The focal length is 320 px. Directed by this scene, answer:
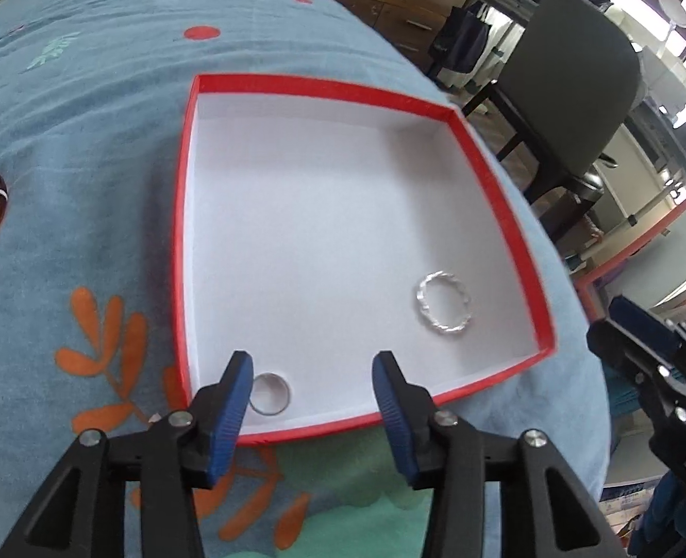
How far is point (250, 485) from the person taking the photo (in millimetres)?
115

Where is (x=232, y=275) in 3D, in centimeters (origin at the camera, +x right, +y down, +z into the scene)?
(-5.7, -0.2, 15.5)

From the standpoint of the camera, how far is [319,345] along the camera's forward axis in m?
0.157

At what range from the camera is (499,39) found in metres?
1.145

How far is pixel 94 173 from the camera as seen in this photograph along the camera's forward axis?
14.5 centimetres

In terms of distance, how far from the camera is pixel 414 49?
53.82 inches

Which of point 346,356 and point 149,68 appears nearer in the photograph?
point 346,356

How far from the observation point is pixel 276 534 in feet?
0.358

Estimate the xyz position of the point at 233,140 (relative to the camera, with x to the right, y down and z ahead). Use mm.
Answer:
(-72, -94, 190)

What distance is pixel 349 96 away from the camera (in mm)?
203

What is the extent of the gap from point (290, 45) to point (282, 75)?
0.170 metres

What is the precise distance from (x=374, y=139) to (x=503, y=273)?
0.141m

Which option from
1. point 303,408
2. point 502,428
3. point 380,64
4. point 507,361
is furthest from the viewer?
point 380,64

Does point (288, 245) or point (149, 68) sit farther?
point (149, 68)

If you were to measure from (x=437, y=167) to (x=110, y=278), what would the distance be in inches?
9.70

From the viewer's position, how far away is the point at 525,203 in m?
0.303

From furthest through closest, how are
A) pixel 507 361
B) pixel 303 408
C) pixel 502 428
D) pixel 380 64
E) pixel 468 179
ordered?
pixel 380 64, pixel 468 179, pixel 507 361, pixel 502 428, pixel 303 408

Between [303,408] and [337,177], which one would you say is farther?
[337,177]

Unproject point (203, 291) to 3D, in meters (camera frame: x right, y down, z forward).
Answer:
(-0.069, 0.006, 0.147)

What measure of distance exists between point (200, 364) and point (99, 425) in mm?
59

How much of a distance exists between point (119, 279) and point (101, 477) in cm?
10.9

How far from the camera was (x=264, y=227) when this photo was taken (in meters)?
0.172

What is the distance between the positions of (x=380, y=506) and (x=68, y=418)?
155mm
